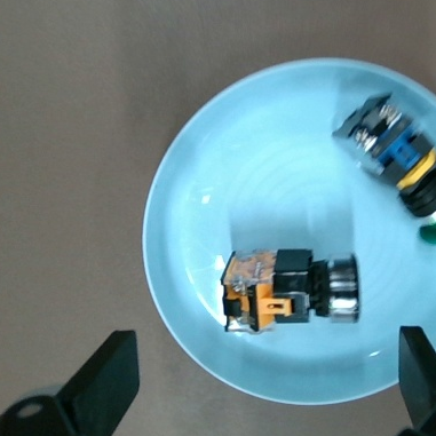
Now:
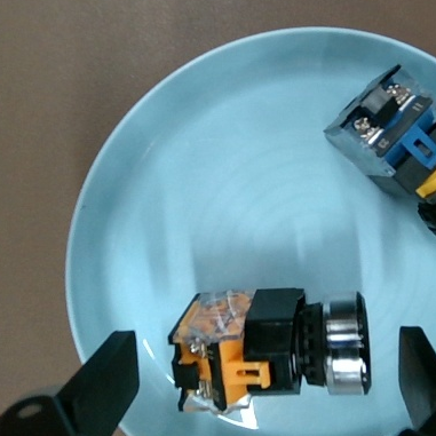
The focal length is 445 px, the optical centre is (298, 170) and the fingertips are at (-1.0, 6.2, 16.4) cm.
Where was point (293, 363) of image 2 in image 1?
[307, 300]
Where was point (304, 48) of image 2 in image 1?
[320, 73]
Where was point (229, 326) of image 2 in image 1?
[262, 274]
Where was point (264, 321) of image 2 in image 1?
[286, 271]
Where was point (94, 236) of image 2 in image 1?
[160, 209]
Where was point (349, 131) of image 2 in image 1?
[353, 139]
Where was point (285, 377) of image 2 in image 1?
[301, 309]
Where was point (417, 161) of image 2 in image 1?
[398, 164]
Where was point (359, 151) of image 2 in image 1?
[359, 153]
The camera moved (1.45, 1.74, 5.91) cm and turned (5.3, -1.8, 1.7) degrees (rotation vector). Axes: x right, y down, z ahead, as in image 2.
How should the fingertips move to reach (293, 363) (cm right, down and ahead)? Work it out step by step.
Same point in image 1: (307, 300)
Lens distortion: small
With the camera's turn undone = (307, 300) rotated by (-5.3, 1.8, -1.7) degrees = (326, 346)
Disparity in x = 326 - 293 = 33 px
Pixels from centre = 326 - 298 = 28 px
Depth = (focal length · move right - pixels from centre · move ahead) / disparity = (445 · 1.45 - 28 · 5.91) / 33 = (645.25 - 165.48) / 33 = 479.77 / 33 = 14.5 cm
Right of the camera = (x - centre x) · depth / focal length = (293 - 298) · 14.5 / 445 = -0.2 cm
Down from the camera = (y - centre y) · depth / focal length = (363 - 170) · 14.5 / 445 = 6.3 cm
From the fingertips = (right, down, depth) - fingertips = (-0.2, 6.3, 14.5) - (-1.0, 6.2, 16.4) = (0.8, 0.1, -1.9) cm
Would closing now pinch that exact spot? yes
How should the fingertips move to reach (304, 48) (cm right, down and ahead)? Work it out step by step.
Same point in image 1: (320, 73)
Lens distortion: small
With the camera's turn undone = (320, 73) rotated by (-5.3, 1.8, -1.7) degrees = (331, 114)
Disparity in y = 114 - 48 = 66 px
Pixels from centre = 114 - 170 = -56 px
Depth = (focal length · move down - pixels from centre · move ahead) / disparity = (445 · 1.74 - (-56) · 5.91) / 66 = (774.3 - (-330.96)) / 66 = 1105.26 / 66 = 16.7 cm
Right of the camera = (x - centre x) · depth / focal length = (304 - 298) · 16.7 / 445 = 0.2 cm
Down from the camera = (y - centre y) · depth / focal length = (48 - 170) · 16.7 / 445 = -4.6 cm
From the fingertips = (right, down, depth) - fingertips = (0.2, -4.6, 16.7) - (-1.0, 6.2, 16.4) = (1.2, -10.8, 0.3) cm
Would closing now pinch that exact spot? no
